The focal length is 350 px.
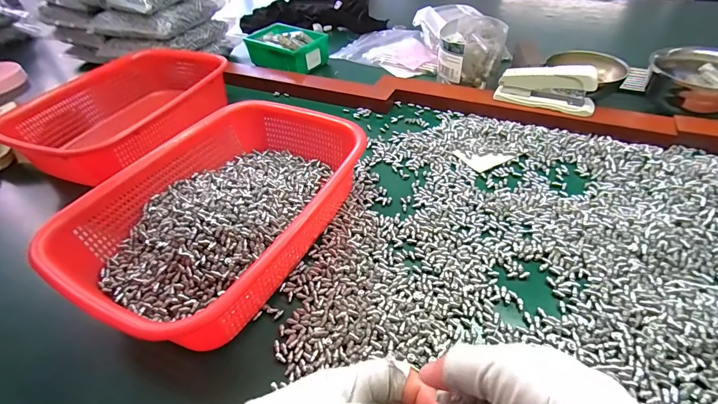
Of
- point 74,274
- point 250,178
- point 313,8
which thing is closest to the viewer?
point 74,274

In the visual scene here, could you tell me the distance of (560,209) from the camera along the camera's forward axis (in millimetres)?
371

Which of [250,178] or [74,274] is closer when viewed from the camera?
[74,274]

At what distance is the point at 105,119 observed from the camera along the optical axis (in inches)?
23.36

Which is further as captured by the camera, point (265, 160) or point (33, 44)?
point (33, 44)

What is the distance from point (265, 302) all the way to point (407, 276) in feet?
0.43

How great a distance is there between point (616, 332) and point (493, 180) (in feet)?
0.64

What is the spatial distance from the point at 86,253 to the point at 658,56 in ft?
2.39

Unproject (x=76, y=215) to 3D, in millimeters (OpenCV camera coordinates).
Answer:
(-259, 13, 321)

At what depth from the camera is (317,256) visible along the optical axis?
352mm

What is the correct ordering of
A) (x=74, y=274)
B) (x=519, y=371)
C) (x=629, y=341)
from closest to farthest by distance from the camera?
(x=519, y=371) < (x=629, y=341) < (x=74, y=274)

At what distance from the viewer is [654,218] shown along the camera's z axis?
34.9 centimetres

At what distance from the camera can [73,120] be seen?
54.4 centimetres

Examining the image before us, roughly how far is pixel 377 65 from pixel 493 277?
0.50m

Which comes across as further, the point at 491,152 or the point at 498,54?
the point at 498,54

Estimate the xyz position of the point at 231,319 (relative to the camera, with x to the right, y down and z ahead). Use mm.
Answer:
(-99, 91, 272)

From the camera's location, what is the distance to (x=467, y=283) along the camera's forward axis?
0.31 meters

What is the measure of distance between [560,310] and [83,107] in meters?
0.70

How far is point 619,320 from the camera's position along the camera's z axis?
0.28 meters

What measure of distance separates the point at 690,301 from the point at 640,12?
2.473ft

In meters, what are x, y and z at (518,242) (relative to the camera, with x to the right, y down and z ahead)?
(0.158, 0.041, 0.348)

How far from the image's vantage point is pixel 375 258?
1.128ft

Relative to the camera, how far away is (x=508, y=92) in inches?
19.82
